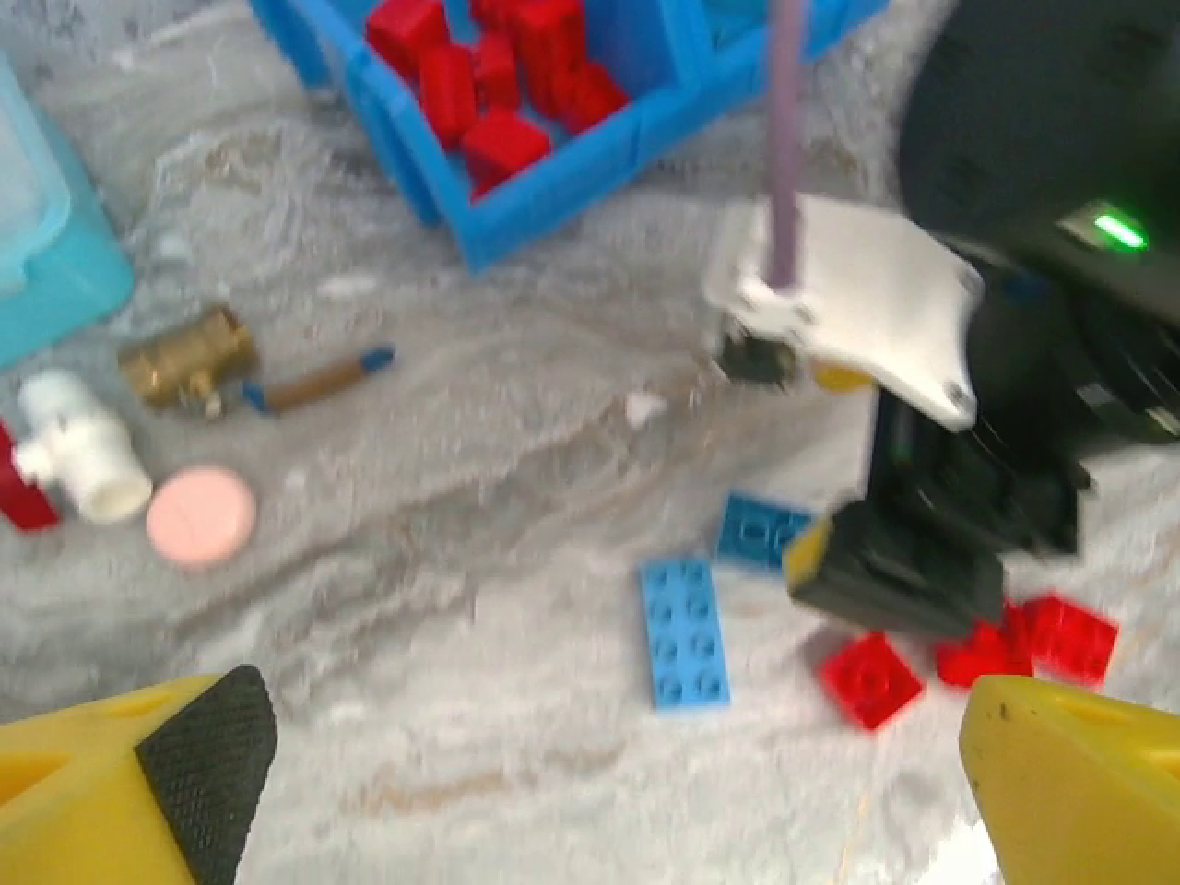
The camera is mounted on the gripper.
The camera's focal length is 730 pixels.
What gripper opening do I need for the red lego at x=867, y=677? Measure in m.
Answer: Around 0.033 m, I'd say.
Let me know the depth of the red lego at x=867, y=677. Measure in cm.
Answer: The camera is 30.7 cm from the red lego at x=867, y=677.
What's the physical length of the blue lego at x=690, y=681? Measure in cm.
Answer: About 6.3 cm, I think.
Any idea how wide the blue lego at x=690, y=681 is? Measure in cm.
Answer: It measures about 3.2 cm.
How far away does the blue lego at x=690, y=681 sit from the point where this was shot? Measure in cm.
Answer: Around 30.8 cm.
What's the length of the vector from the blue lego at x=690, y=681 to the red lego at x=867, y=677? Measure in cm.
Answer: Around 7.6 cm, point to point.
